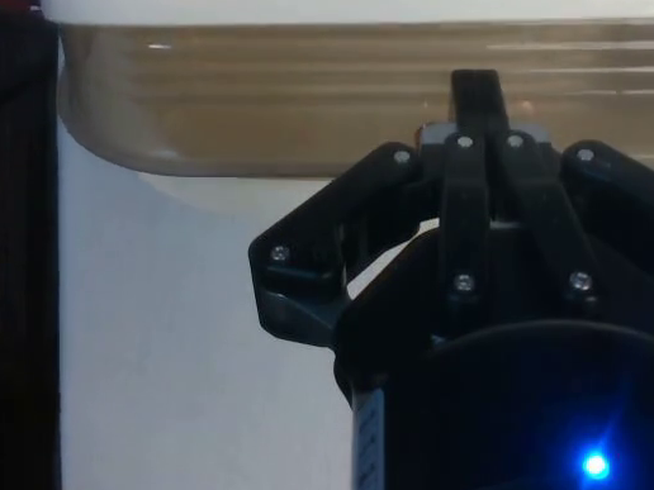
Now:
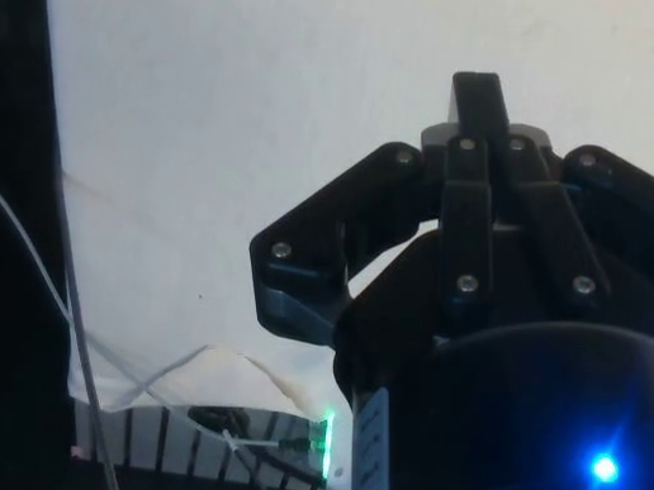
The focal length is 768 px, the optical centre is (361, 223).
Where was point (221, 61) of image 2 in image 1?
[199, 417]
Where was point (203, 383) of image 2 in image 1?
out of view
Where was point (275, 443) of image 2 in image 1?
out of view
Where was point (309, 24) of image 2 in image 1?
[270, 383]
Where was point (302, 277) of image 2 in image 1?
moved
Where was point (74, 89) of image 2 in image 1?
[76, 449]
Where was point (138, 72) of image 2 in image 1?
[131, 432]
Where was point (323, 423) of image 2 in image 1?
out of view
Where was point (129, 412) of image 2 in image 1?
out of view
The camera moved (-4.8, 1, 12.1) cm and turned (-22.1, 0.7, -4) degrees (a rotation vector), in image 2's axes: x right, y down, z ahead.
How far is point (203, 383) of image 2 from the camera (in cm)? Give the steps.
In image 1: out of view, so can't triangulate
Depth ≈ 81.3 cm
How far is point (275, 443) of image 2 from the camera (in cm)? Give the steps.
In image 1: out of view, so can't triangulate
Depth ≈ 87.9 cm
